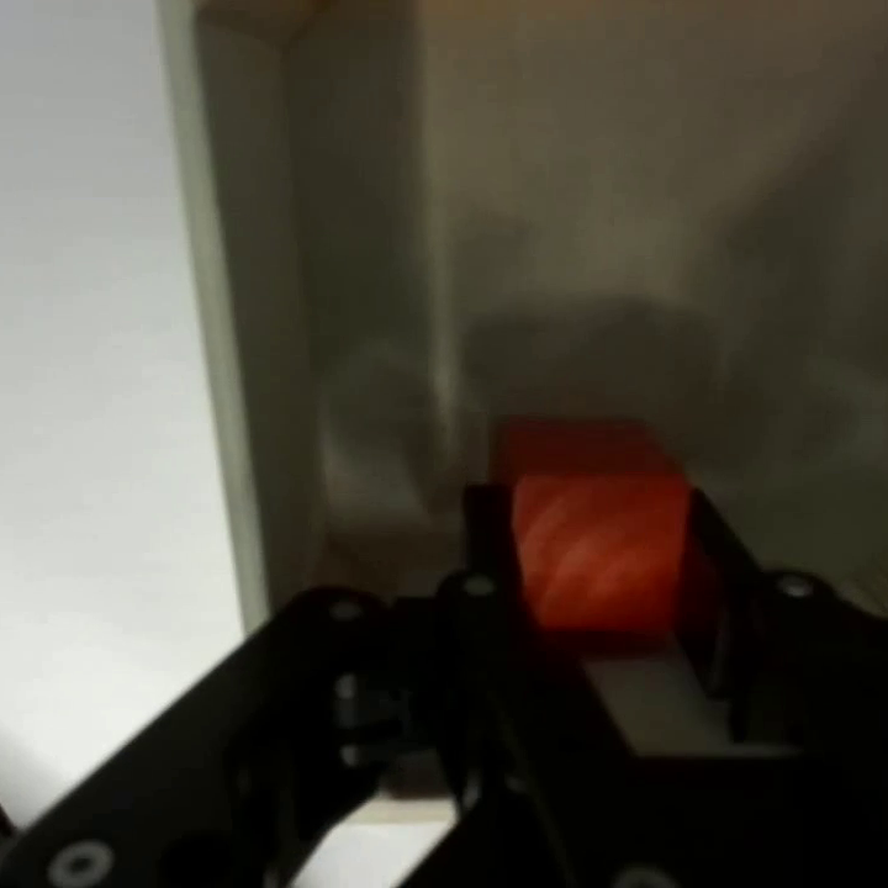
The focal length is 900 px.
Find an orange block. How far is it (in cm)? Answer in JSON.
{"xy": [602, 491], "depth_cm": 15.0}
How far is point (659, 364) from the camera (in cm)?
17.4
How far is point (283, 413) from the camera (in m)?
0.155
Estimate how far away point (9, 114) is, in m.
0.160
